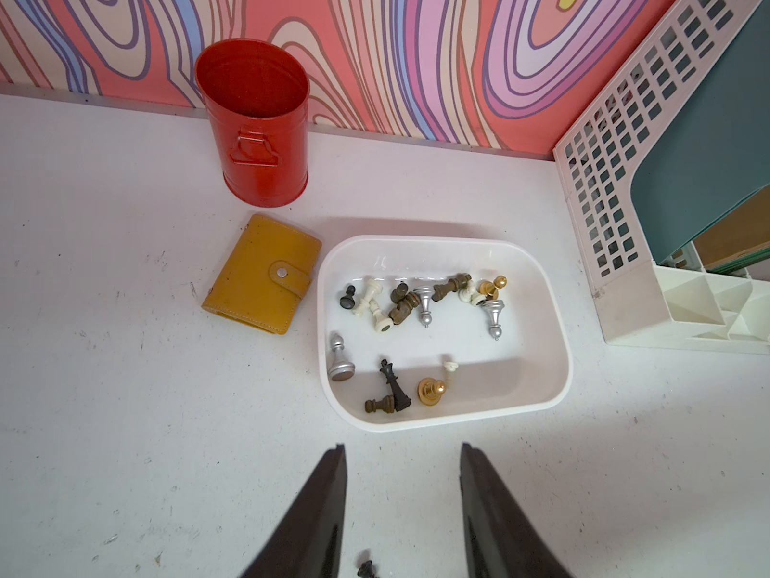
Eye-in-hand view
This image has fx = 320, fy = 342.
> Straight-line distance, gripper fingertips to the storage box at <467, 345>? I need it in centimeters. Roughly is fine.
28cm
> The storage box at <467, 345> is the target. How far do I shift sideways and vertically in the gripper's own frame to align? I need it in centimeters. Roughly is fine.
right 8cm, down 14cm
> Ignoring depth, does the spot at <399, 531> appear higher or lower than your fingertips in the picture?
lower
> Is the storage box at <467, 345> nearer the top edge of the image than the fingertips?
yes
